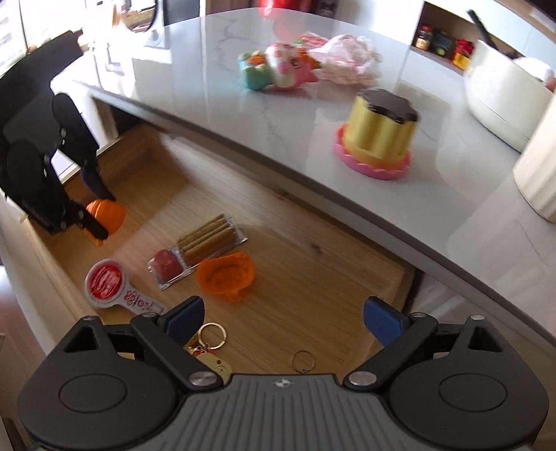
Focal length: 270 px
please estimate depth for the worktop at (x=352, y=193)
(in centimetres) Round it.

16 cm

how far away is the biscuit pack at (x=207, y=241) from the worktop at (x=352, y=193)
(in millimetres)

200 mm

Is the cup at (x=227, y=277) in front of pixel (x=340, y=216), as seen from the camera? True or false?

False

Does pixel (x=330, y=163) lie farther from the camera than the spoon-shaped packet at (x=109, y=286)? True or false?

False

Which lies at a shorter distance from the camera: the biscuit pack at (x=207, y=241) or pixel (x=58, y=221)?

Pixel (x=58, y=221)

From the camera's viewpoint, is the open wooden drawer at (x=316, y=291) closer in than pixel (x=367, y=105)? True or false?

False

